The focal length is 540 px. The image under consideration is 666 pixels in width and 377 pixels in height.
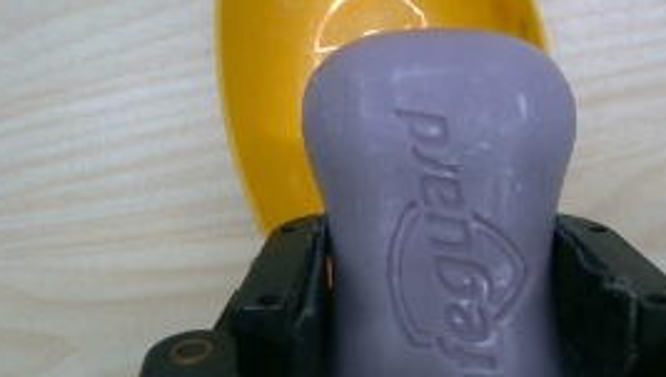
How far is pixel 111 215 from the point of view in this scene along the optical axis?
0.636ft

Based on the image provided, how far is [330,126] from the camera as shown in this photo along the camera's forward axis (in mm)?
89

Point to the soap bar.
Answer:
[440,293]

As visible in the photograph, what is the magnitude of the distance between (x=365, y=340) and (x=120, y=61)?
0.149m

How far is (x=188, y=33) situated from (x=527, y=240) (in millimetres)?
146

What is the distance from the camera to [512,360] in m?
0.079

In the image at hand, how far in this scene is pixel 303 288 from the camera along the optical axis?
0.264 ft

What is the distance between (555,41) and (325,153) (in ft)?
0.416

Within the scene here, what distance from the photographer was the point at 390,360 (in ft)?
0.264

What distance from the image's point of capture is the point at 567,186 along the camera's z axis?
0.181 meters

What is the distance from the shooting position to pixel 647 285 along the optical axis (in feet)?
0.228

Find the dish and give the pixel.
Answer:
(365, 31)

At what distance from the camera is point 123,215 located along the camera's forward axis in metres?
0.194

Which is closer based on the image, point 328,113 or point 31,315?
point 328,113

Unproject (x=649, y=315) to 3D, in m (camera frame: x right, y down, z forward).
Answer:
(0.041, 0.016, 0.065)

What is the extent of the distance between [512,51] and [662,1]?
0.426 feet

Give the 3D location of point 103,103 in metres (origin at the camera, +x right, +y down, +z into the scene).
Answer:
(-0.077, -0.028, 0.194)

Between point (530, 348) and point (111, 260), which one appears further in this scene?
point (111, 260)
